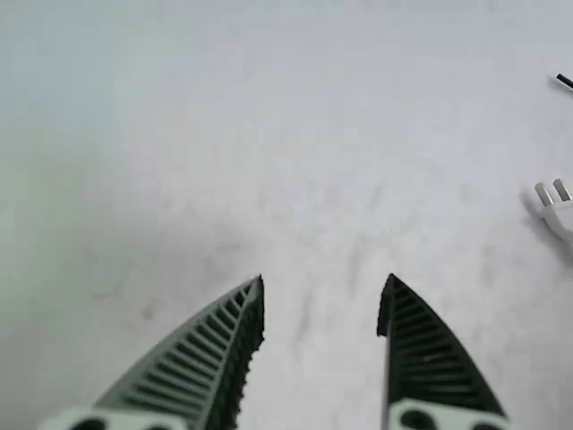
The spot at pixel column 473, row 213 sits 21 cm from the camera.
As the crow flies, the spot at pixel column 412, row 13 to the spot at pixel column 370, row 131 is 8 cm.
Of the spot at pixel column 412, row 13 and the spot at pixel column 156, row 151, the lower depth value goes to the spot at pixel column 156, row 151.
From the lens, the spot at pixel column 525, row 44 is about 24 cm away.
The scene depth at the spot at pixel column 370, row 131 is 22 cm.
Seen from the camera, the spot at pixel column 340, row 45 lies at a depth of 23 cm.
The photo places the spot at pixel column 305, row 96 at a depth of 22 cm.
